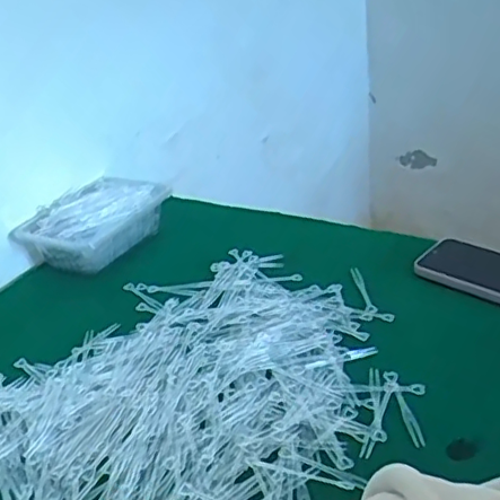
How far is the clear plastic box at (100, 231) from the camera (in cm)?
83.0
